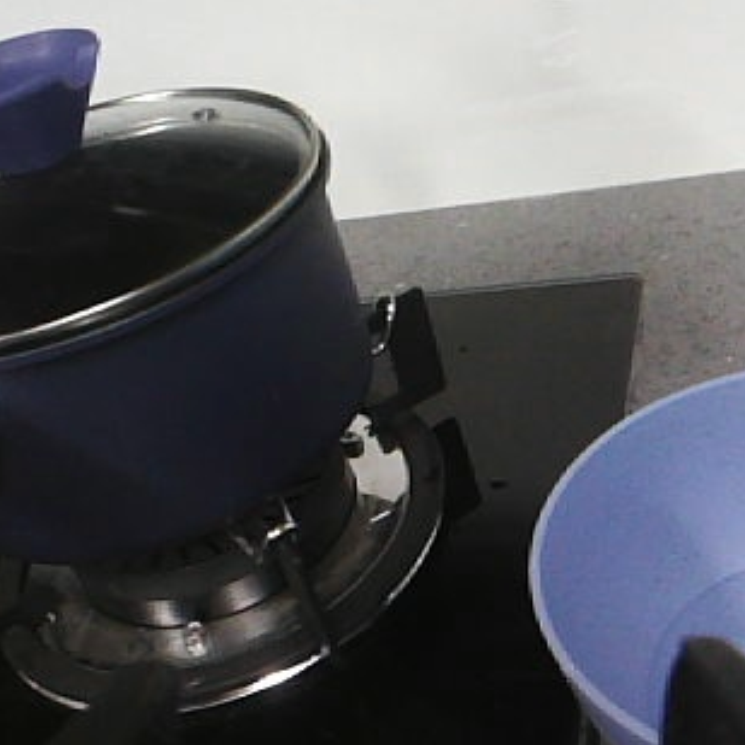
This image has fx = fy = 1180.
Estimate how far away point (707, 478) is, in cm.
35.8
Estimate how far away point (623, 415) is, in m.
0.469
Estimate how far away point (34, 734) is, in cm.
40.4
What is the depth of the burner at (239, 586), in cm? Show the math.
Actual span ~ 16.2 cm
Endpoints: (30, 683), (444, 492)
Apparent span = sqrt((444 - 30)**2 + (683 - 492)**2) = 456 px
Distance = focal length * actual span / apparent span = 1180 * 16.2 / 456 = 41.9 cm
